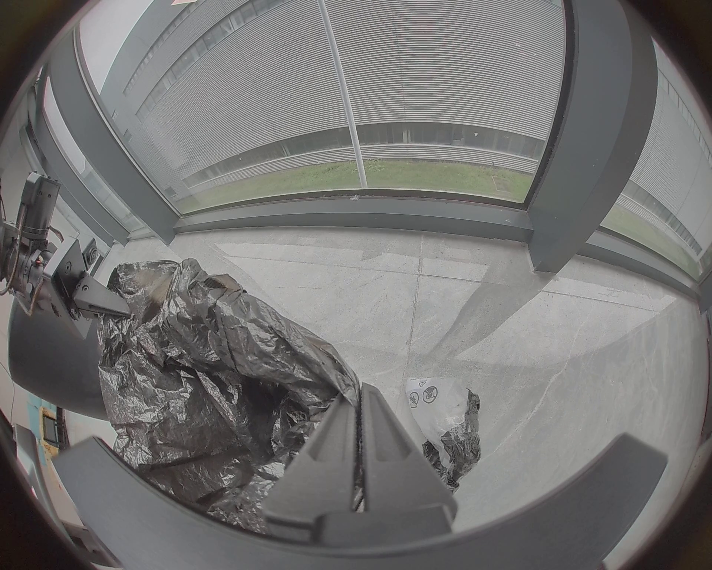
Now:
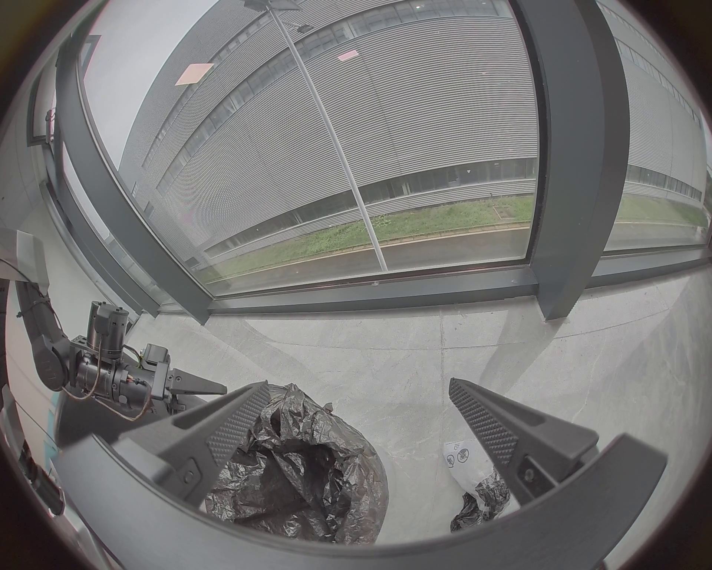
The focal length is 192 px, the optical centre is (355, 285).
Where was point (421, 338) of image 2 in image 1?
[396, 260]
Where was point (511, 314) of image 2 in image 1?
[499, 255]
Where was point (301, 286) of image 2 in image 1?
[273, 198]
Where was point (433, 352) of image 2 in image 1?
[408, 276]
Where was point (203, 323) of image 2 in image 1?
[168, 243]
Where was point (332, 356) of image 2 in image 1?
[295, 271]
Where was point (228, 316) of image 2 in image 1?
[193, 234]
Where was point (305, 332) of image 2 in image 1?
[270, 246]
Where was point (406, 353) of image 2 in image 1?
[377, 274]
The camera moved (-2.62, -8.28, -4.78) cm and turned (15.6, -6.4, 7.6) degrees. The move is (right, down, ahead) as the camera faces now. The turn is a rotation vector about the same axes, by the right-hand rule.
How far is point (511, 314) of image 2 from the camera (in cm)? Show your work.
In image 1: (499, 255)
Lens distortion: too large to triangulate
Depth: about 37.1 cm
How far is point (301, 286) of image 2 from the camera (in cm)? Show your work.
In image 1: (273, 198)
Lens distortion: too large to triangulate
Depth: about 65.7 cm
